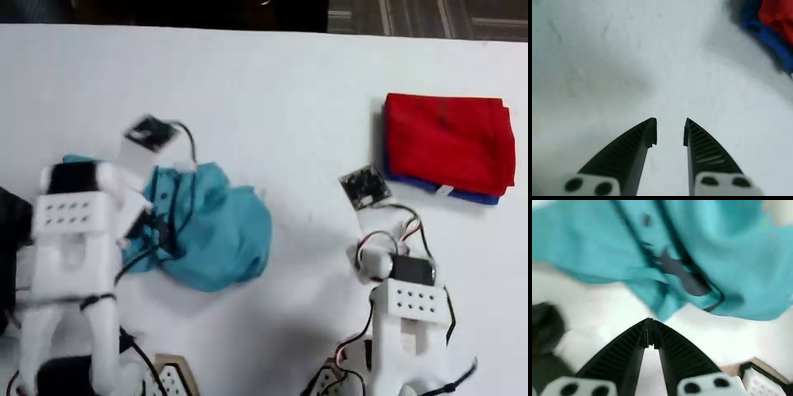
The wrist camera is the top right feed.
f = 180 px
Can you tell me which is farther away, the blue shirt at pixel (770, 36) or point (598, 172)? The blue shirt at pixel (770, 36) is further away.
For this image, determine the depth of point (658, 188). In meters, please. Looks like 0.173 m.
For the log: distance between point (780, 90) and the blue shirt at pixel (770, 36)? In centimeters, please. I get 6.6 cm.
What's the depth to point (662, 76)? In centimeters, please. Depth: 16.6 cm.
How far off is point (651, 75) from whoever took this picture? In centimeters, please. Looks like 16.4 cm.
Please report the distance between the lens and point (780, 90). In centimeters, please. Close to 19.4 cm.
